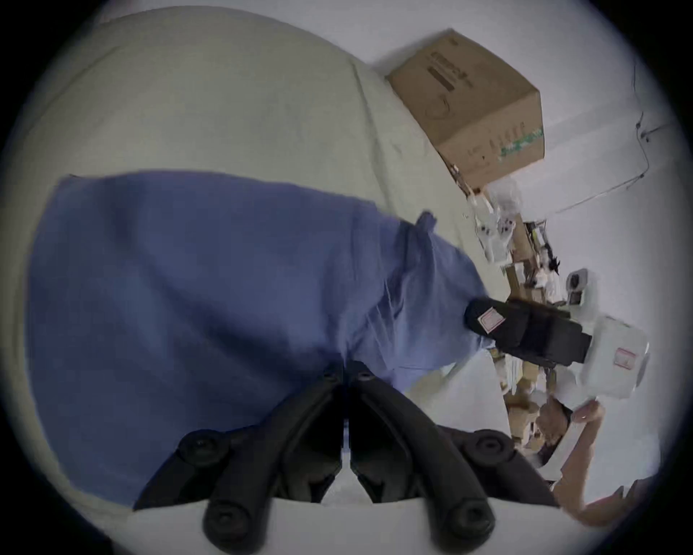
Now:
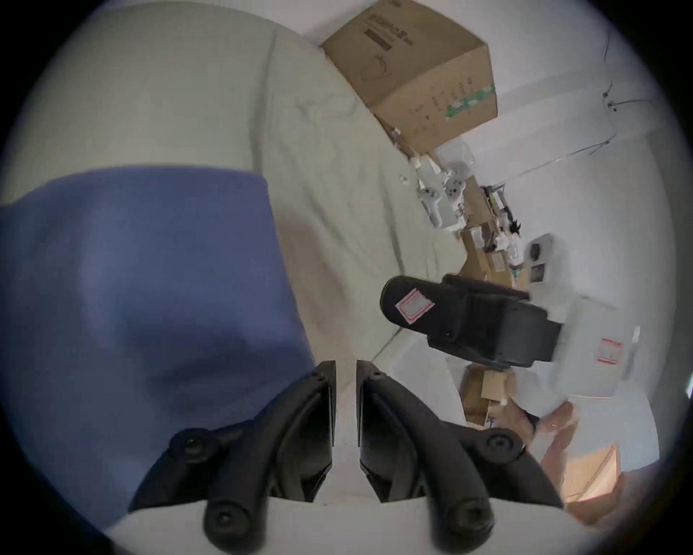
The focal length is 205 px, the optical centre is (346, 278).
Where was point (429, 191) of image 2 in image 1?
[484, 229]
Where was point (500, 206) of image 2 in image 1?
[541, 243]
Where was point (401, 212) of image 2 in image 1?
[467, 249]
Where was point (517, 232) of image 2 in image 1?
[555, 269]
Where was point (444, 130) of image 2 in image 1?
[496, 168]
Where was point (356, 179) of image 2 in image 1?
[439, 219]
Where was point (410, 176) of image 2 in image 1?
[469, 214]
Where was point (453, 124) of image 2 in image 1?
[505, 163]
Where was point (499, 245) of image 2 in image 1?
[539, 282]
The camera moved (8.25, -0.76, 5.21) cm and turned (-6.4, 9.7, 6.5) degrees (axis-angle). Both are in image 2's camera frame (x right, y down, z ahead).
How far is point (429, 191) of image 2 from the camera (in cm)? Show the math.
Match in image 1: (484, 229)
Lens distortion: too large to triangulate
Estimated depth ≈ 56.9 cm
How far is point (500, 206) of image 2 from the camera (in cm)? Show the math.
Match in image 1: (541, 243)
Lens distortion: too large to triangulate
Estimated depth ≈ 190.9 cm
